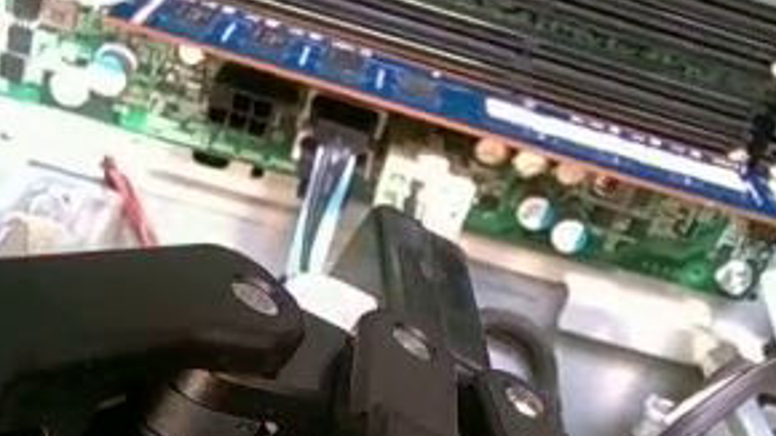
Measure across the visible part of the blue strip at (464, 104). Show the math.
Real size ~ 13.1 cm
Edge pixels: (128, 0), (775, 201)
Apparent size = sqrt((775 - 128)**2 + (201 - 0)**2) = 678 px
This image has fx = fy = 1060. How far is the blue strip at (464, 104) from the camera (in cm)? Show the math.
Distance from the camera = focal length * real size / apparent size = 1060 * 13.1 / 678 = 20.5 cm
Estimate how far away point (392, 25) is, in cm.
21.7
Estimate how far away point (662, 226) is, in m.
0.243
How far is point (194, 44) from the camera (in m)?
0.194
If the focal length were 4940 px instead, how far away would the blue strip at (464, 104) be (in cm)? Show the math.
Distance from the camera = focal length * real size / apparent size = 4940 * 13.1 / 678 = 95.4 cm
